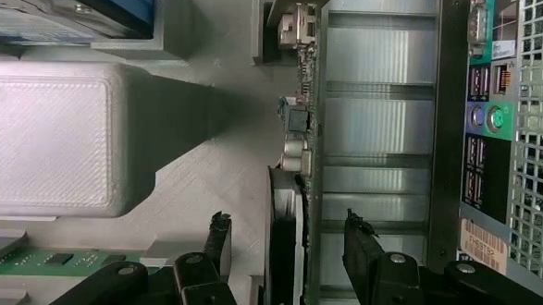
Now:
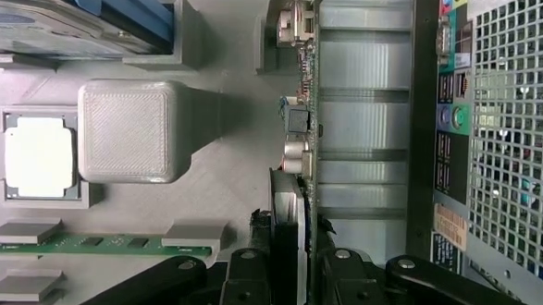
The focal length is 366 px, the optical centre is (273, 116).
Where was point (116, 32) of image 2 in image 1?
[72, 6]
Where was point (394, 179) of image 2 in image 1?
[413, 189]
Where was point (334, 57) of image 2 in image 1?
[343, 46]
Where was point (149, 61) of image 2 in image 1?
[122, 46]
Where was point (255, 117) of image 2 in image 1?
[252, 115]
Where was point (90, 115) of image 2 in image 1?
out of view
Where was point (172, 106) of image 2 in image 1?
[120, 102]
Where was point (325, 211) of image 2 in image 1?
[332, 224]
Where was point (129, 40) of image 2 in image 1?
[94, 17]
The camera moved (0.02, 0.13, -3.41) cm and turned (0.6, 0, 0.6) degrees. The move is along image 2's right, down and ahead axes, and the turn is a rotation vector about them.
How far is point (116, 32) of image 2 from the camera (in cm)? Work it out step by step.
Same point in image 1: (72, 6)
Lens distortion: small
Corrected for the turn = (72, 6) rotated by (-0.6, 0, -0.6) degrees = (71, 12)
Parallax in x = 71 − 116 = -45 px
Pixels from centre = 71 − 273 = -202 px
Depth = (focal length × move right − pixels from centre × move ahead) ÷ parallax = (366 × 0.02 − (-202) × (-3.41)) ÷ (-45) = (7.32 − 688.82) ÷ (-45) = -681.5 ÷ (-45) = 15.1 cm
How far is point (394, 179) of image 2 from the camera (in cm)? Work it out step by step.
Same point in image 1: (413, 189)
Lens distortion: small
Corrected for the turn = (413, 189) rotated by (-0.6, 0, -0.6) degrees = (414, 192)
Parallax in x = 414 − 394 = 20 px
Pixels from centre = 414 − 273 = 141 px
Depth = (focal length × move right − pixels from centre × move ahead) ÷ parallax = (366 × 0.02 − 141 × (-3.41)) ÷ 20 = (7.32 − (-480.81)) ÷ 20 = 488.13 ÷ 20 = 24.4 cm
